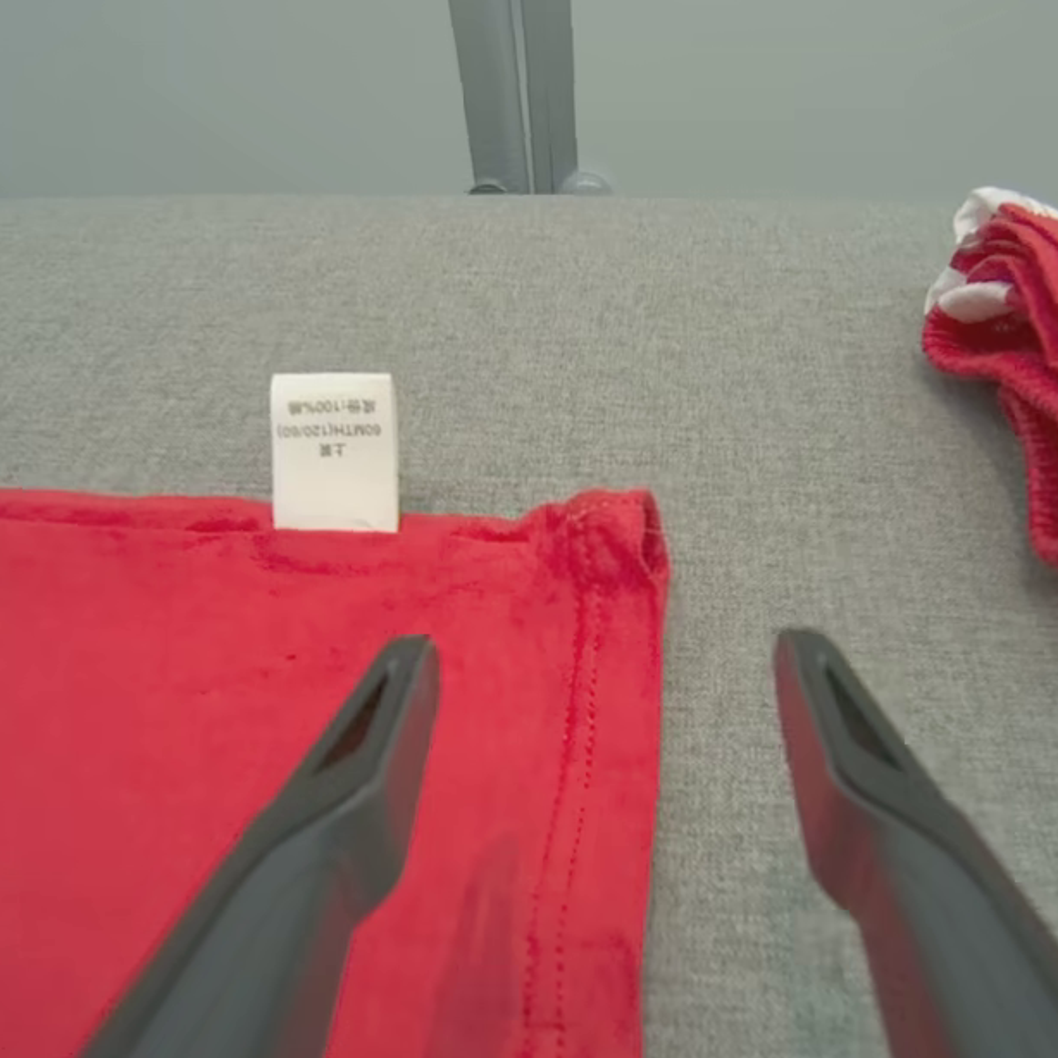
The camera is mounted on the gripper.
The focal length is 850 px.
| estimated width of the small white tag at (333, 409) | 2.6 centimeters |
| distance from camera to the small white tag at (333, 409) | 17.4 centimeters |
